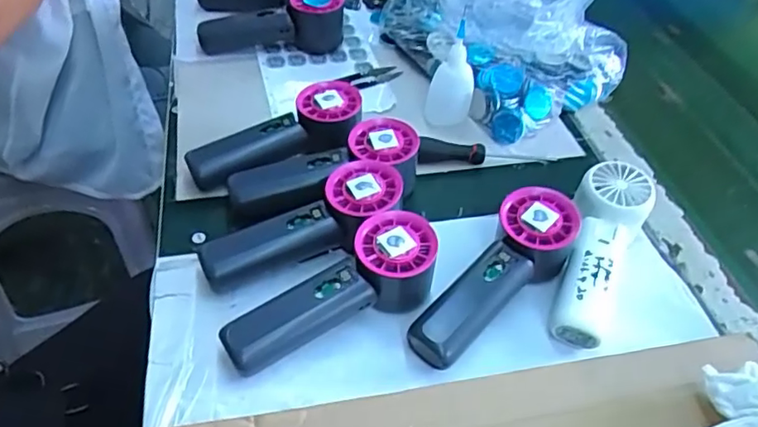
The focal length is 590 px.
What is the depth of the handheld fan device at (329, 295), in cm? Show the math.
Opposite edges: (219, 333), (438, 243)
Physical span: about 16.3 cm
Apparent span = sqrt((438 - 219)^2 + (333 - 243)^2) = 237 px
Distance from the camera = focal length * physical span / apparent span = 590 * 16.3 / 237 = 40.6 cm
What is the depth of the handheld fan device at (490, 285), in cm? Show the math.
Opposite edges: (562, 193), (434, 367)
Physical span: about 15.5 cm
Apparent span = sqrt((562 - 434)^2 + (367 - 193)^2) = 216 px
Distance from the camera = focal length * physical span / apparent span = 590 * 15.5 / 216 = 42.3 cm
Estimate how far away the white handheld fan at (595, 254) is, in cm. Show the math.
Opposite edges: (628, 163), (558, 341)
Physical span: about 14.4 cm
Apparent span = sqrt((628 - 558)^2 + (341 - 163)^2) = 191 px
Distance from the camera = focal length * physical span / apparent span = 590 * 14.4 / 191 = 44.5 cm
